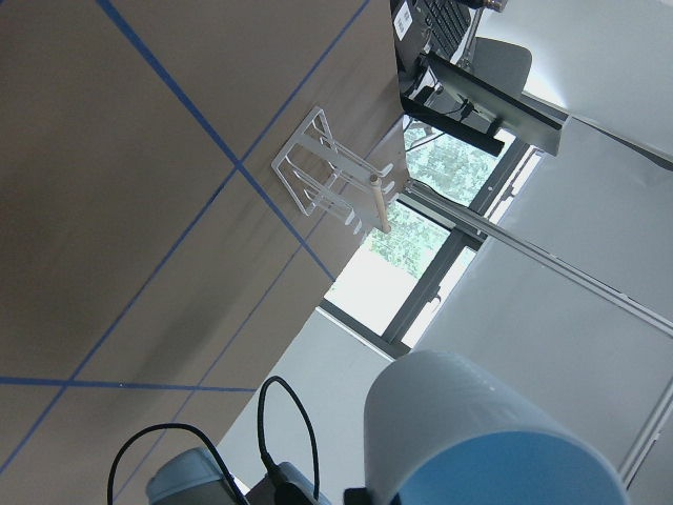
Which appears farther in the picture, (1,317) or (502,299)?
(502,299)

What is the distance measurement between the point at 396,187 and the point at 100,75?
110.9 cm

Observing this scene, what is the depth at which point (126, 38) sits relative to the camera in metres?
0.473

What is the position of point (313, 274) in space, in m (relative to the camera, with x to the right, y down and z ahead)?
(-0.062, 0.049, 1.294)

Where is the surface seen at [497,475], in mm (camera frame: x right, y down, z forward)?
(62, 84, 187)

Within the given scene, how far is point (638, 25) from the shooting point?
2079 mm

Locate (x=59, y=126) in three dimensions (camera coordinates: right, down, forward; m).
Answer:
(-0.265, -0.123, 0.465)

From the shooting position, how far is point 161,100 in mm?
551

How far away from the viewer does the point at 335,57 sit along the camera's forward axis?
0.807 meters

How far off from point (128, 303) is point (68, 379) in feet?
0.427

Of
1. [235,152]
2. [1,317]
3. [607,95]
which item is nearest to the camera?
[1,317]

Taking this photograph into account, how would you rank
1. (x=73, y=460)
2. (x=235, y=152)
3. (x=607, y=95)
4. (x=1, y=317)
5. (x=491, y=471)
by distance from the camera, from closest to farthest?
(x=491, y=471) → (x=1, y=317) → (x=235, y=152) → (x=73, y=460) → (x=607, y=95)

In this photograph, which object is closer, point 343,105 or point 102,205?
point 102,205

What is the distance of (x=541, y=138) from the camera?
1146 mm

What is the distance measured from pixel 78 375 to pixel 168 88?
426 mm

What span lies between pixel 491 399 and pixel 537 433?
2.6 cm

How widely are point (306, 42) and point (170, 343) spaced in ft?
1.810

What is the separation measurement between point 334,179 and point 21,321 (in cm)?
66.6

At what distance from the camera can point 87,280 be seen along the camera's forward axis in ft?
1.996

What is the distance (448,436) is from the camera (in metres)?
0.143

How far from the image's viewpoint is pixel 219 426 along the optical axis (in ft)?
4.365

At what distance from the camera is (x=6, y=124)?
1.384 feet
